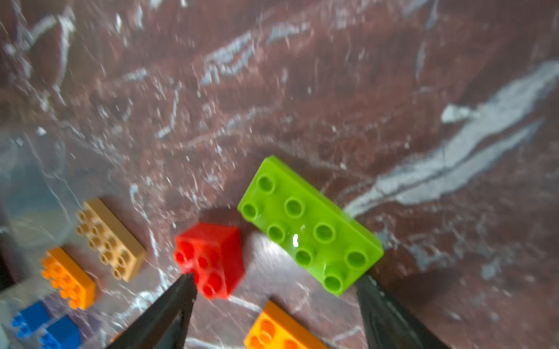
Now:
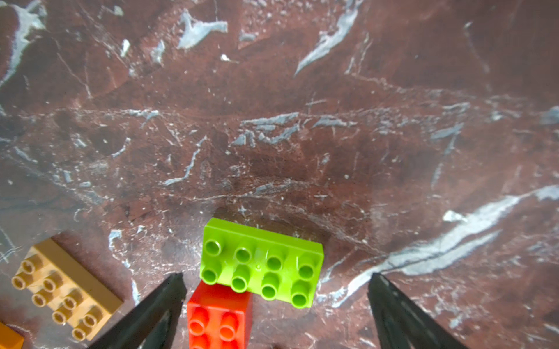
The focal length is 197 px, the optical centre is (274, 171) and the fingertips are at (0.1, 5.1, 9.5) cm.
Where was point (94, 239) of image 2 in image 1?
[122, 196]
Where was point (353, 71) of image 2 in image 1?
out of view
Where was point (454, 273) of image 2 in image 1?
[475, 196]
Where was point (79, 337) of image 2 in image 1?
[117, 276]
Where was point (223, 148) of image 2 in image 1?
[195, 90]
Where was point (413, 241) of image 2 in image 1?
[405, 157]
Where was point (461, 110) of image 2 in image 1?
out of view
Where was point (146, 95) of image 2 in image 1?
[136, 60]
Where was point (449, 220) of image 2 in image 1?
[452, 120]
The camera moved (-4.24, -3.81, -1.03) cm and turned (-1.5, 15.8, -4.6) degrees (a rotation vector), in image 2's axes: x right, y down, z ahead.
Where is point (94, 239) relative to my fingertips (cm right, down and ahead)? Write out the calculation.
Match in image 1: (122, 196)
Lens distortion: small
Without the rotation = (122, 196) rotated by (1.5, -15.8, 4.6) degrees = (7, 179)
Parallax in x = 7 - 94 = -87 px
Pixels from centre = 7 - 274 = -267 px
Depth = (focal length * move right - pixels from centre * move ahead) / parallax = (197 * (-4.24) - (-267) * (-1.03)) / (-87) = (-835.28 - 275.01) / (-87) = -1110.29 / (-87) = 12.8 cm
Right of the camera ~ -11.8 cm
Down from the camera ~ 4.2 cm
From the fingertips = (right, down, depth) - fingertips = (-11.8, 4.2, 12.8) - (0.1, 5.1, 9.5) = (-11.9, -0.9, 3.3) cm
Between the fingers? no
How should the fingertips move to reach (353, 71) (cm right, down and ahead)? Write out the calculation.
Match in image 1: out of view, so can't triangulate
Depth by eye ~ 8.9 cm
Right of the camera ~ 3.5 cm
Down from the camera ~ -4.2 cm
From the fingertips = (right, down, depth) - fingertips = (3.5, -4.2, 8.9) - (0.1, 5.1, 9.5) = (3.4, -9.3, -0.6) cm
Between the fingers? no
